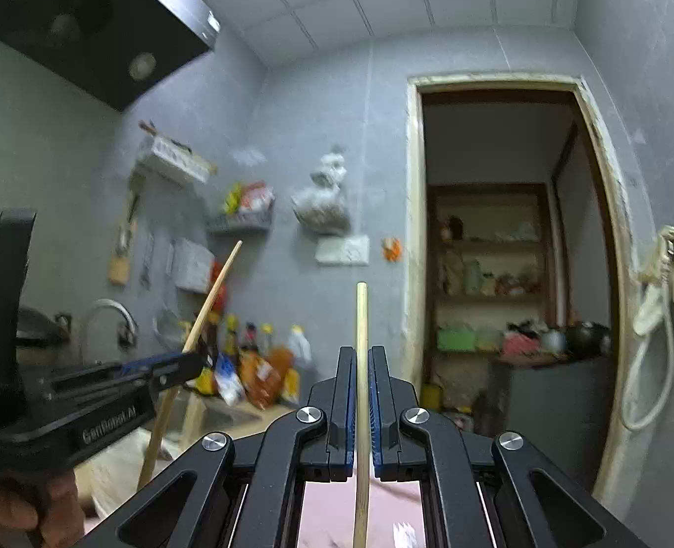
Q1. So how far is the spot at column 470, row 217 from the spot at column 224, row 129?
(1) 71.1 inches (2) 144.1 inches (3) 593.3 inches (4) 292.4 inches
A1. (1) 71.1 inches

Q2. How far are the spot at column 514, row 59 and the spot at column 200, row 142 from each other?
(1) 23.8 inches (2) 52.0 inches (3) 10.9 inches
A2. (2) 52.0 inches

Q3. From the camera, how far is the spot at column 514, row 59?
(1) 33.7 inches (2) 60.2 inches (3) 192.9 inches (4) 107.8 inches
A3. (1) 33.7 inches

Q4. Is the spot at column 465, row 314 further away from the camera than the spot at column 224, row 129?
(1) No (2) Yes
A4. (2) Yes

Q5. Relative to the camera, is the spot at column 318, row 471 nearer than the spot at column 591, row 121?
(1) Yes (2) No
A5. (1) Yes

